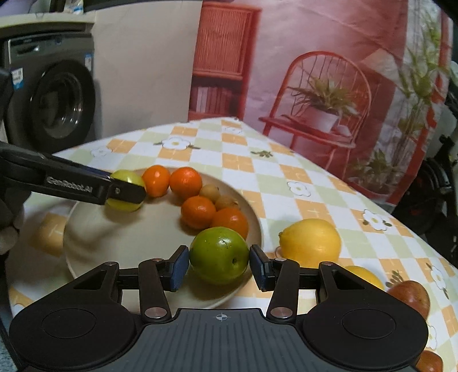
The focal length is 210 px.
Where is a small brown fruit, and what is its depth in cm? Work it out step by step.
Position in the image: (209, 191)
Edges: (202, 187), (219, 197)
Apparent size = √((219 - 202)² + (197 - 187)²) = 20 px
Actual size ≈ 2.3 cm
Distance from the camera = focal length · actual size / apparent size = 210 · 2.3 / 20 = 24.1 cm
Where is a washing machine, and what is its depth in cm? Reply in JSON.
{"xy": [50, 112], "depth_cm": 76.9}
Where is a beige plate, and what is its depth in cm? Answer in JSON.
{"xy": [99, 234], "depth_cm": 19.1}
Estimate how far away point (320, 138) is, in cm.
78.8
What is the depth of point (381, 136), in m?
0.735
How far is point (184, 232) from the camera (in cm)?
21.6
